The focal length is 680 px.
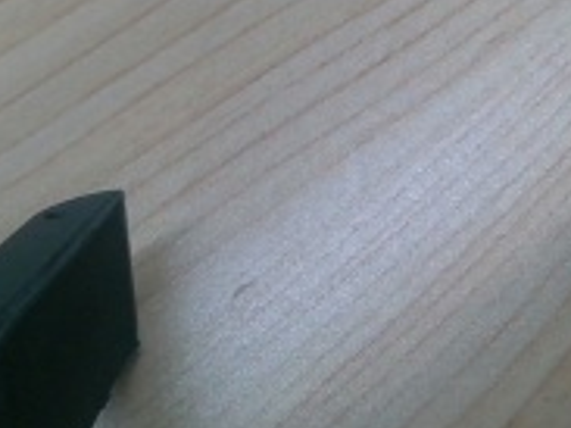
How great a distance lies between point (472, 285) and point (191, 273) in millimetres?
44

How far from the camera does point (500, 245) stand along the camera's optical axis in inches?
4.24

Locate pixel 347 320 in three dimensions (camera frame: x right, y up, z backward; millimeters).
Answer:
(10, -16, -105)

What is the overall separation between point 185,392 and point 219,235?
0.025m

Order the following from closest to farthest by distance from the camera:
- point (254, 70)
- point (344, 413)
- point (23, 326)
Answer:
point (23, 326) → point (344, 413) → point (254, 70)

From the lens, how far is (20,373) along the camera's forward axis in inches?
2.64

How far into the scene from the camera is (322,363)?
0.103 metres

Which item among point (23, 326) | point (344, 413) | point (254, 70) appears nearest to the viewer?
point (23, 326)

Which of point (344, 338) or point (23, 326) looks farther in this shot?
point (344, 338)

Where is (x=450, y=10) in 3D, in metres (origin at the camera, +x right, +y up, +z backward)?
(0.031, 0.038, -0.123)

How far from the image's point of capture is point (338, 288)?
4.20 inches

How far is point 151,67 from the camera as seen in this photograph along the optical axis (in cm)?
12.2

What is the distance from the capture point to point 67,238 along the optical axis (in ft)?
0.258

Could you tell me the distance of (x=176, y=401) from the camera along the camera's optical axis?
103mm

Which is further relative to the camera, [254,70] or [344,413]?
[254,70]

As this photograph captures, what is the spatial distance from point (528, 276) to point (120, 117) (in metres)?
0.074

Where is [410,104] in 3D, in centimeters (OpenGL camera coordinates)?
(2.2, 1.9, -11.7)

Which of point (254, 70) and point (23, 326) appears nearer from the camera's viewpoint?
point (23, 326)

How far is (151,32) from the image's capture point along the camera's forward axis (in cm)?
12.5

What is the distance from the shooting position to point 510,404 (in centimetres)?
9.9

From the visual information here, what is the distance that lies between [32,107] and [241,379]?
0.197ft

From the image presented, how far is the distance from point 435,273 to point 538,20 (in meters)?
0.053

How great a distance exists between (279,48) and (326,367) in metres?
0.057
